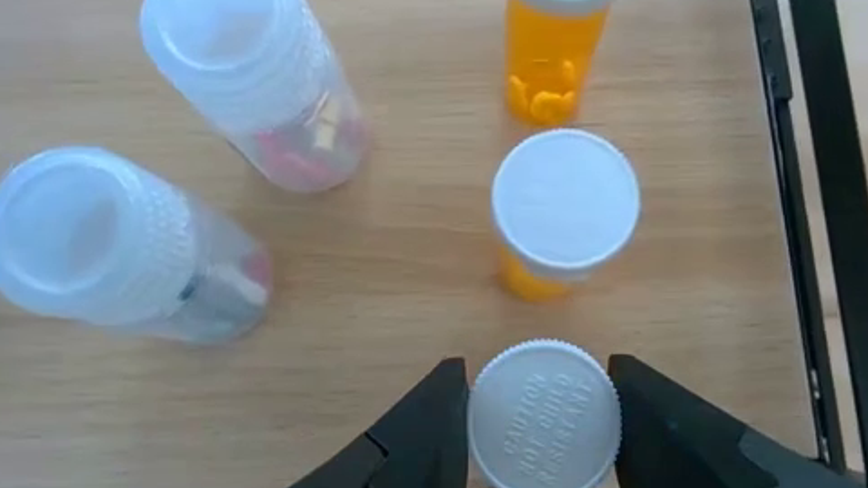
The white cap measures 2.6 cm across.
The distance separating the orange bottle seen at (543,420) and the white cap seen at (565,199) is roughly 3.8 cm.
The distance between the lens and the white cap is 10.3 cm.
